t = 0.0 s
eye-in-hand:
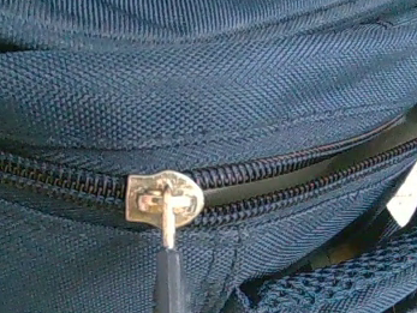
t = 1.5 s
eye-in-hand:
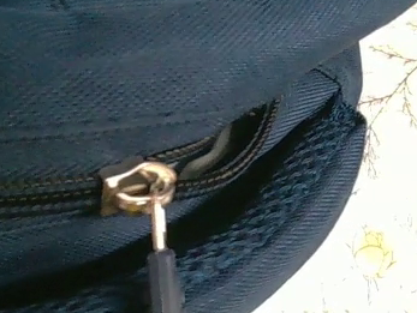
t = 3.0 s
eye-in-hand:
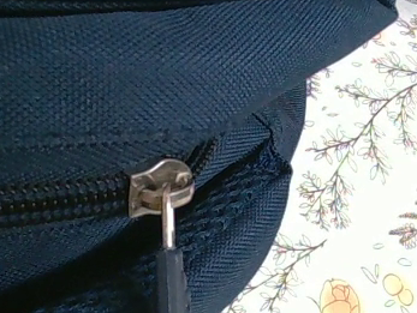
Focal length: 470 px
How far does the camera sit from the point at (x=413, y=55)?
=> 9.8 inches
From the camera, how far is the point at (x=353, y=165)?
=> 7.7 inches
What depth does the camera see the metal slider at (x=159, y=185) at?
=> 3.7 inches
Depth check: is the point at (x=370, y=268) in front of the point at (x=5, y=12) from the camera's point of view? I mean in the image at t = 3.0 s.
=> no
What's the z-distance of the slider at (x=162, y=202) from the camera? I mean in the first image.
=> 3.8 inches
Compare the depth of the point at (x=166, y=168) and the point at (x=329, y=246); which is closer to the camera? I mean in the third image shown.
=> the point at (x=166, y=168)
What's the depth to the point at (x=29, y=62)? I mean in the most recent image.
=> 3.1 inches
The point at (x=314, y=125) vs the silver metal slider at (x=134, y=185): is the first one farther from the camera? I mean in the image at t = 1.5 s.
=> yes
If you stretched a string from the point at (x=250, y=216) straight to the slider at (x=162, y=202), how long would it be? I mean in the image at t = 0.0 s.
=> 1.0 inches
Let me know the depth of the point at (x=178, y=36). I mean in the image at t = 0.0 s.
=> 4.2 inches
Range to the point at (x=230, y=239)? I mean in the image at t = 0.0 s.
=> 4.4 inches
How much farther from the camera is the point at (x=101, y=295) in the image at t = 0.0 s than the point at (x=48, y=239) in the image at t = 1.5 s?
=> 1.1 inches
